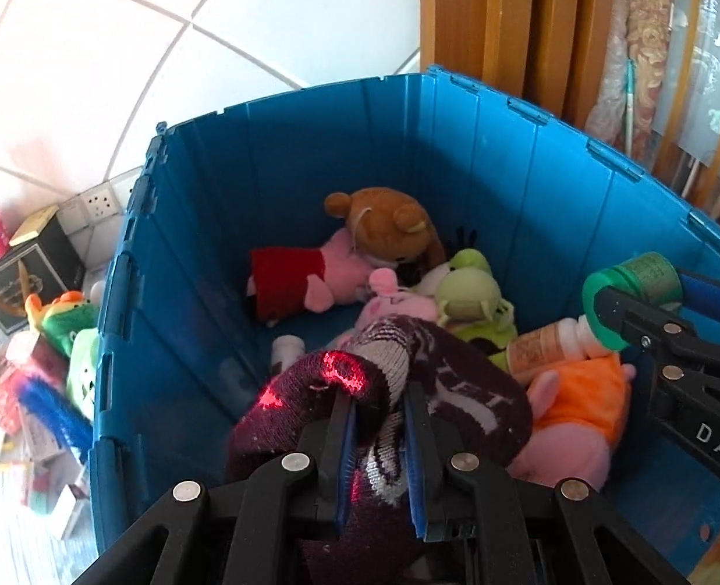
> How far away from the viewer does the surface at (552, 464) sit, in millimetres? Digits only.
184
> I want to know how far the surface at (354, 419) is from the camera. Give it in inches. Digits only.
3.9
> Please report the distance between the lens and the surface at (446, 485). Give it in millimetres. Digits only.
71
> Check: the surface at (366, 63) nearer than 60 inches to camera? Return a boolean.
True
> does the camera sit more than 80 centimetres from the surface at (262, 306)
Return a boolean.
False
